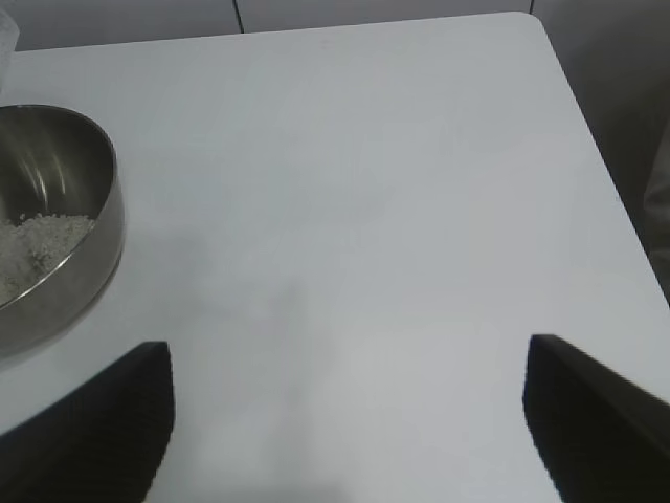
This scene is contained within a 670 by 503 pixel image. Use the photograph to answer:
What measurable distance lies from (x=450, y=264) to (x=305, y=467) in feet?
0.570

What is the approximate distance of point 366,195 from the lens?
44.1cm

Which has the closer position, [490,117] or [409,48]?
[490,117]

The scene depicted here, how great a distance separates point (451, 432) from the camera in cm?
31.4

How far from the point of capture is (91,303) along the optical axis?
37.8 cm

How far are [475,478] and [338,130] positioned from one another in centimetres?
31.5

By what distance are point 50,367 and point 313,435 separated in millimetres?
176

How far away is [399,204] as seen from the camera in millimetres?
433

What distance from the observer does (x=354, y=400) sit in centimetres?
32.7

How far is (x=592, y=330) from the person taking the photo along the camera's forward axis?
1.160 ft

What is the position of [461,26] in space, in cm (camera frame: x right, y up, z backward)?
(13.7, 23.9, -60.6)

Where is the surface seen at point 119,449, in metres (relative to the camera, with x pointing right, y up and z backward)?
(-0.039, -0.037, -0.096)

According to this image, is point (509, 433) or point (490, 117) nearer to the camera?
point (509, 433)

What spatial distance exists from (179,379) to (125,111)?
11.85 inches

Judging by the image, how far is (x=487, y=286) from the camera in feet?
1.242

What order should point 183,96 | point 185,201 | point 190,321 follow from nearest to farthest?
point 190,321 → point 185,201 → point 183,96

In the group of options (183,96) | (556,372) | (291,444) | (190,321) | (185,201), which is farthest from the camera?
(183,96)

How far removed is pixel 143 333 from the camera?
36.1 cm

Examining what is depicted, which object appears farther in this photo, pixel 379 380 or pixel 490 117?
pixel 490 117

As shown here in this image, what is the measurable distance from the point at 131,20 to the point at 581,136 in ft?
1.697

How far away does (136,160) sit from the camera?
1.563 ft

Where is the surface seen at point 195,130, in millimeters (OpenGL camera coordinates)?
(-134, 102, -503)

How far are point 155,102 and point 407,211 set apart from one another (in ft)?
0.924
